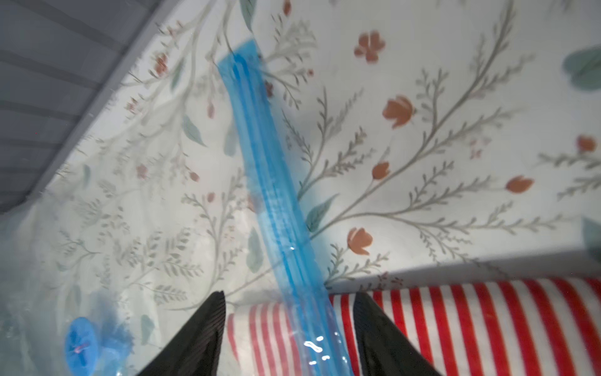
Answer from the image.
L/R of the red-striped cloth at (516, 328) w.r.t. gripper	Right
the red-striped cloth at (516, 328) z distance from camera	4 inches
